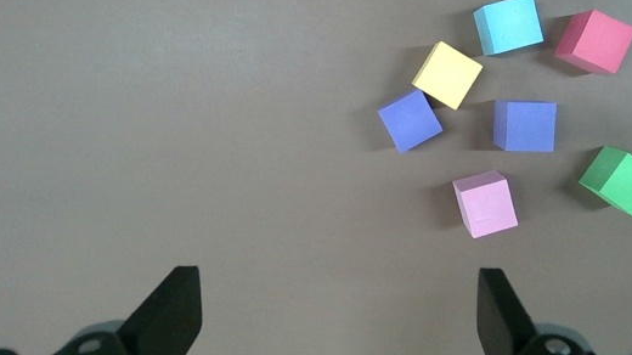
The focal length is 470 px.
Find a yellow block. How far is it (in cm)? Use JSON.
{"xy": [446, 75], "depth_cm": 57.6}
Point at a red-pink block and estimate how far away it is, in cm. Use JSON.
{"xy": [596, 41], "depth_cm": 57.2}
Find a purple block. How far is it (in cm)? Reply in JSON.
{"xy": [408, 118], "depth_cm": 58.2}
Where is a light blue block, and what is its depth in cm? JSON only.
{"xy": [508, 23], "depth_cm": 57.1}
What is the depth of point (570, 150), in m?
0.64
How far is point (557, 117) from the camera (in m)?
0.64
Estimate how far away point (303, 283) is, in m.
0.66
